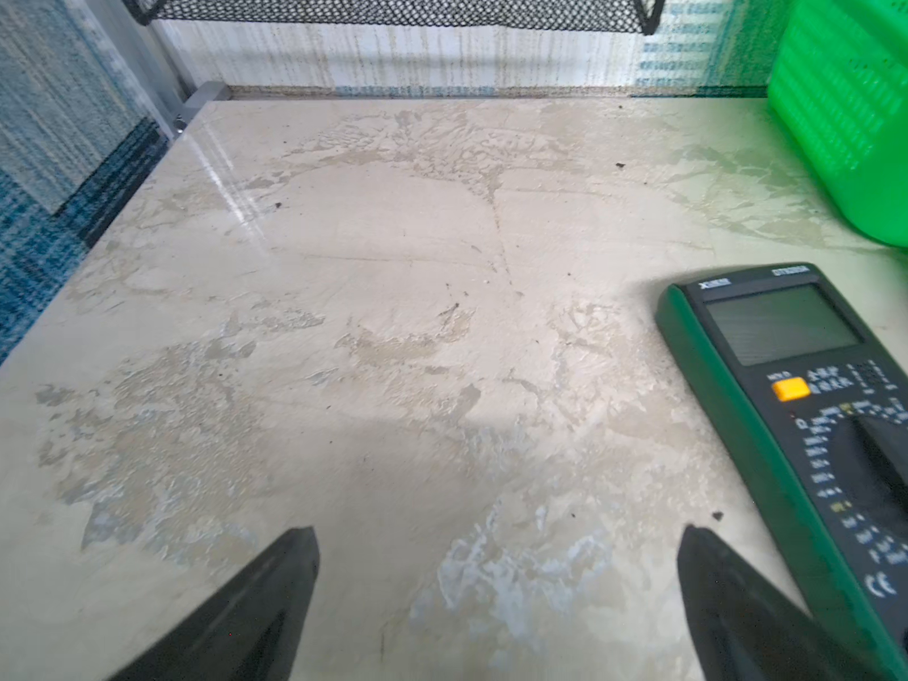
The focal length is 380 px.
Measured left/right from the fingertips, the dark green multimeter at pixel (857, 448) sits 140mm to the right.
